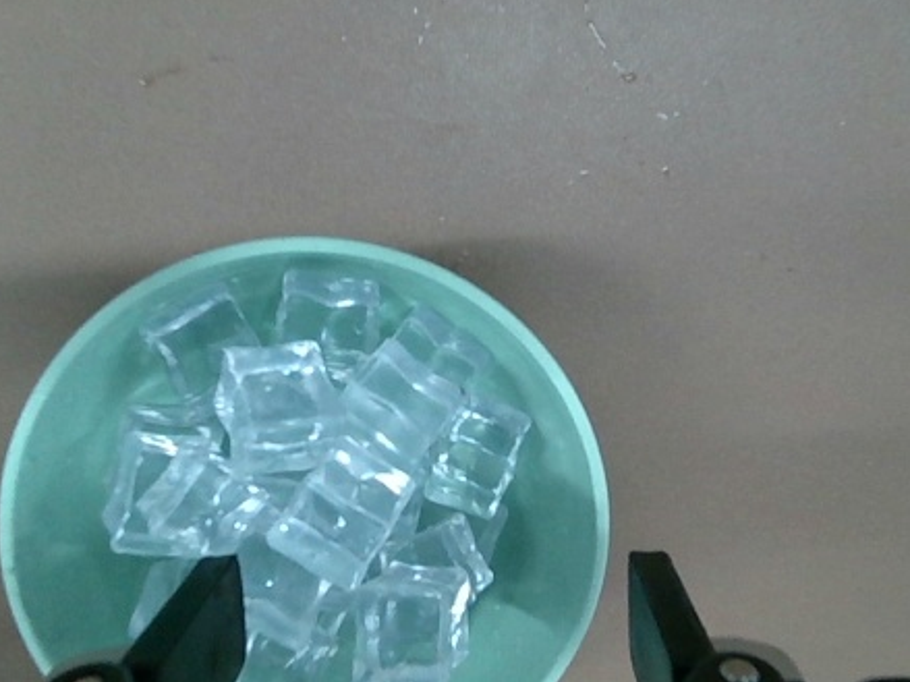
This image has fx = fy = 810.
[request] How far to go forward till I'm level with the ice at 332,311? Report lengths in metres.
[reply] 0.030
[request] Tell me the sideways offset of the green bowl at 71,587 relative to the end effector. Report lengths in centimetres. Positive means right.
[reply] -8.5
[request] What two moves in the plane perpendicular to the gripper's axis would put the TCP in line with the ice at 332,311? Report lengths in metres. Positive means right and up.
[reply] -0.025, 0.051
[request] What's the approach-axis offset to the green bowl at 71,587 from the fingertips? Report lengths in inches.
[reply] 0.7
